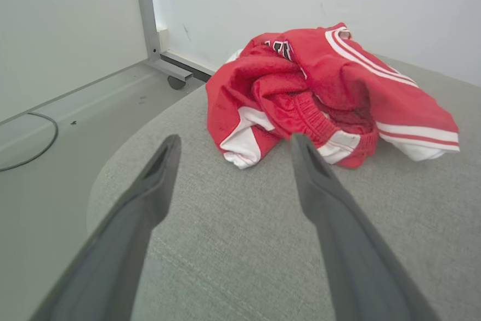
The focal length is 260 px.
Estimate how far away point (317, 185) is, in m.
0.081
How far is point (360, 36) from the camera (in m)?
0.648
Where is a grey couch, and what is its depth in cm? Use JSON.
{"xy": [474, 212], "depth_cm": 22.3}
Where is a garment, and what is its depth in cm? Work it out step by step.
Position in the image: (301, 84)
Opposite edges: (208, 110), (418, 87)
Span in pixels = √((418 − 208)² + (110 − 87)²) = 211 px
Real span ≈ 21.3 cm
Distance = focal length × real span / span in pixels = 260 × 21.3 / 211 = 26.2 cm
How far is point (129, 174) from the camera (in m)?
0.272
